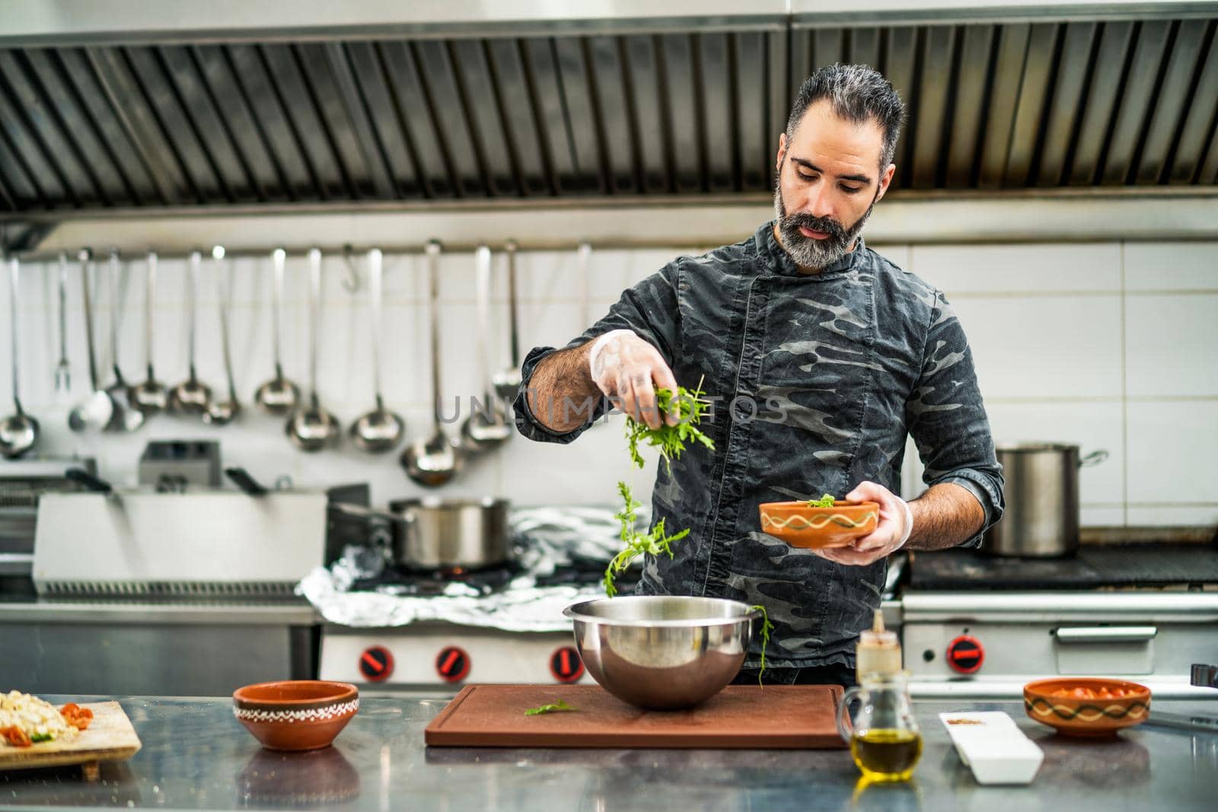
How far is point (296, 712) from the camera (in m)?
1.58
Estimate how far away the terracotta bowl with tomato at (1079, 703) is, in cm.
158.7
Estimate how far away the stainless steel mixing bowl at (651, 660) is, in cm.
160.4
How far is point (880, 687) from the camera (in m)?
1.40
